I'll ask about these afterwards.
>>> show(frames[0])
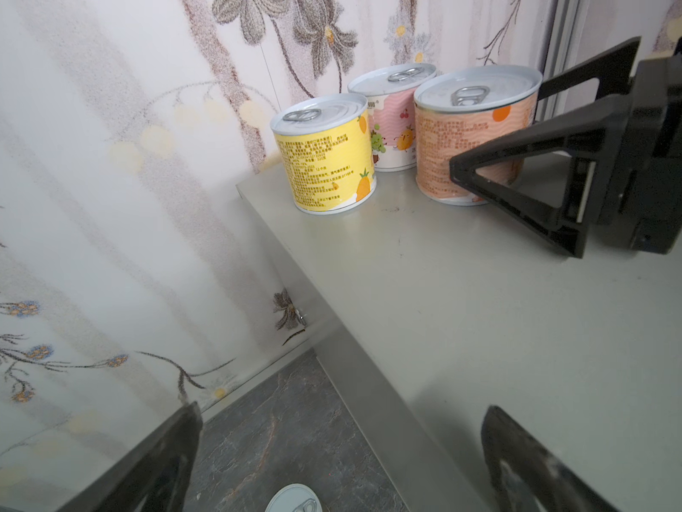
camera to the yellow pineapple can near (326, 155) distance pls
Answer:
approximately 0.197 meters
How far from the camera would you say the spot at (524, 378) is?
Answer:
approximately 0.114 meters
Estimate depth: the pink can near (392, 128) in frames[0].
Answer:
approximately 0.231 meters
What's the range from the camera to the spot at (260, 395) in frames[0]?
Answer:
approximately 0.513 meters
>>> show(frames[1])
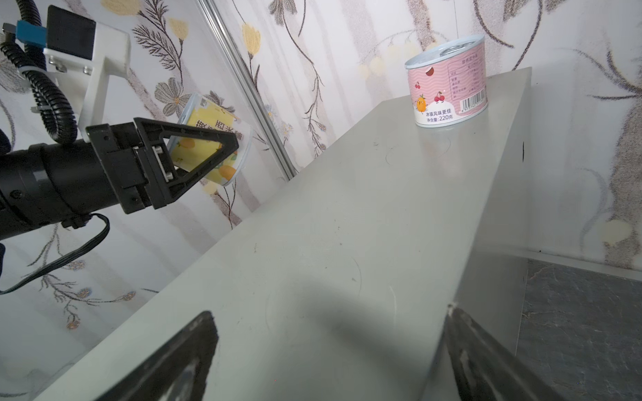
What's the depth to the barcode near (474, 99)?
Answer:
approximately 0.223 meters
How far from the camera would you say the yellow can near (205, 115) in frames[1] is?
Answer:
approximately 0.226 meters
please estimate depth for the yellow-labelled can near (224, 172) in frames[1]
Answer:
approximately 0.253 meters
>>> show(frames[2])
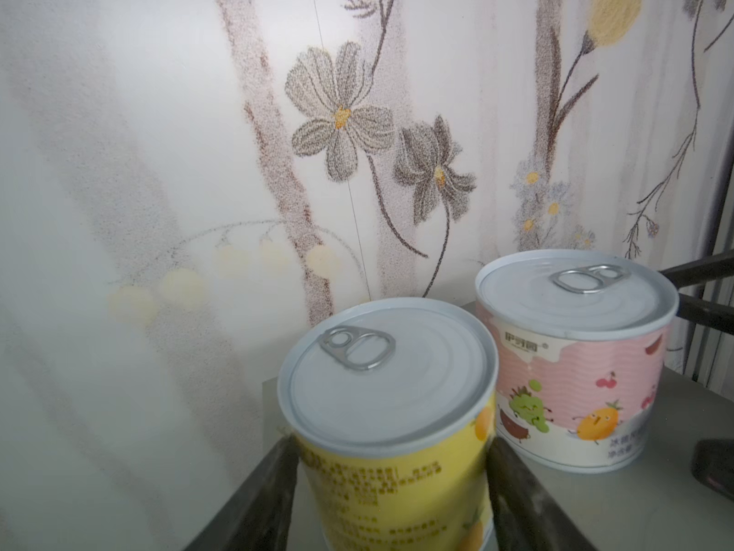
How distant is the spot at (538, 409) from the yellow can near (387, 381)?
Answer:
approximately 0.069 meters
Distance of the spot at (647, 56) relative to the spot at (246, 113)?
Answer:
approximately 0.465 meters
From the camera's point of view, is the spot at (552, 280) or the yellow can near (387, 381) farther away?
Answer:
the spot at (552, 280)
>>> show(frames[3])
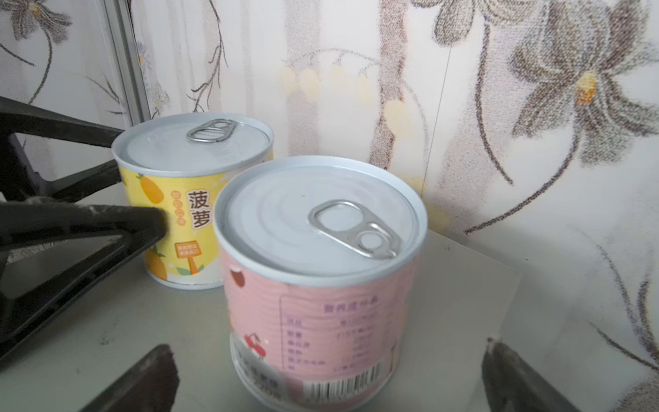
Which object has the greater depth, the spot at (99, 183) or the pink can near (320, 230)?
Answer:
the spot at (99, 183)
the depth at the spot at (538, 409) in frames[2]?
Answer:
approximately 0.119 meters
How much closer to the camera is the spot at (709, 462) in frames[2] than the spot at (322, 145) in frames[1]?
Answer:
0.646 meters
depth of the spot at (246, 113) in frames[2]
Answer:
approximately 0.248 meters
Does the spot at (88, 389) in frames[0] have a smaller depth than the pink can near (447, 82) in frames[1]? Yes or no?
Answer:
no
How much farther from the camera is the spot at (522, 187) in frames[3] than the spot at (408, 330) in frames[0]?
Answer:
0.117 meters
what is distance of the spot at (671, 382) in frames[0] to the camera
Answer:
approximately 0.103 meters
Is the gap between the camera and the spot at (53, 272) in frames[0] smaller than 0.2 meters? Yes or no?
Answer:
no
